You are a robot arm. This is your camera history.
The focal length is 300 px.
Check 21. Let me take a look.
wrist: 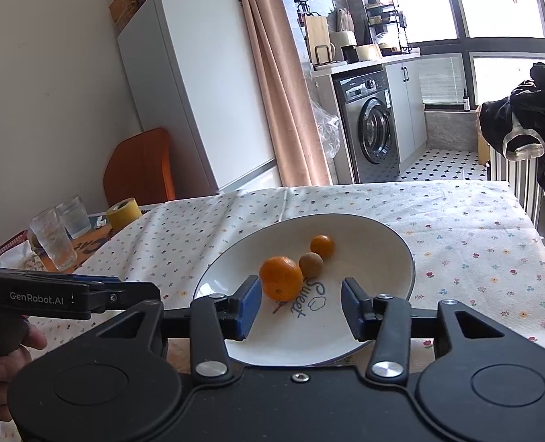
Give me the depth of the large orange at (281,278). Roughly 27.4 cm.
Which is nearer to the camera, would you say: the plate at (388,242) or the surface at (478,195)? Going with the plate at (388,242).
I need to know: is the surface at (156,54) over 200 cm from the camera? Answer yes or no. No.
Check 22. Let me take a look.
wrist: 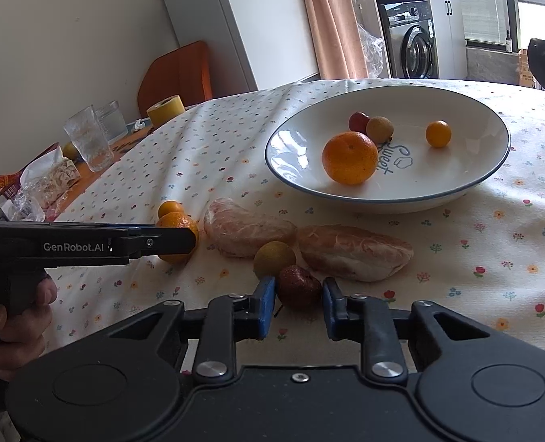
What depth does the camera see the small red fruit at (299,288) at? The depth is 13.0 cm.
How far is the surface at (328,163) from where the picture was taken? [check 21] The surface at (328,163) sits about 155.0 cm away.
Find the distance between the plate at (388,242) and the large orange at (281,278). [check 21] Just about 11.0 cm.
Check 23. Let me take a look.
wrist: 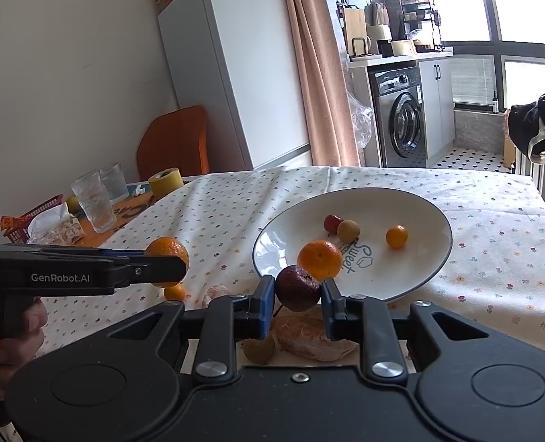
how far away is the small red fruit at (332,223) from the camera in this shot The small red fruit at (332,223) sits about 35.7 cm away.
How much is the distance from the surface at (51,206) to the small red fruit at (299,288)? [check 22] Best guess: 57.3 cm.
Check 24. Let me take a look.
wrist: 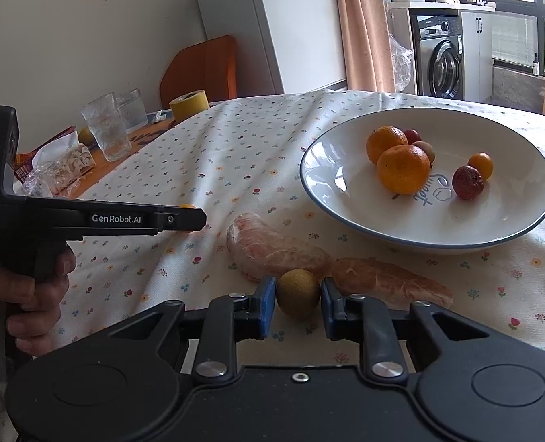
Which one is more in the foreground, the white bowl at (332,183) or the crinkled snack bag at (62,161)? The white bowl is closer to the camera.
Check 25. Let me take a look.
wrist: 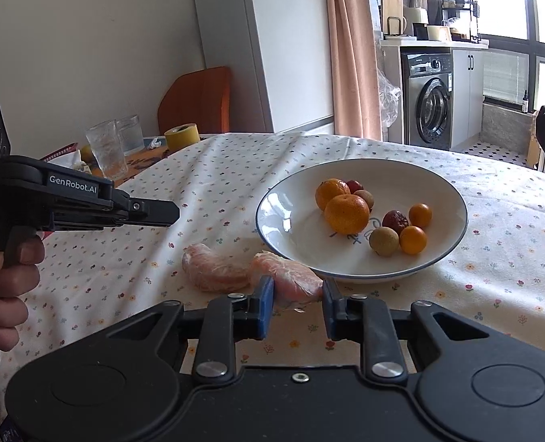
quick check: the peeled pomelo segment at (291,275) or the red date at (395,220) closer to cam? The peeled pomelo segment.
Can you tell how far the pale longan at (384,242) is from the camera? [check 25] Depth: 25.1 cm.
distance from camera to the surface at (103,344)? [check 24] Around 6.2 cm.
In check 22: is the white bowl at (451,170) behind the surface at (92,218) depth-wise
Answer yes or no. No.
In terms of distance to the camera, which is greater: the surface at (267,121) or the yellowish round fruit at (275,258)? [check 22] The surface at (267,121), by depth.
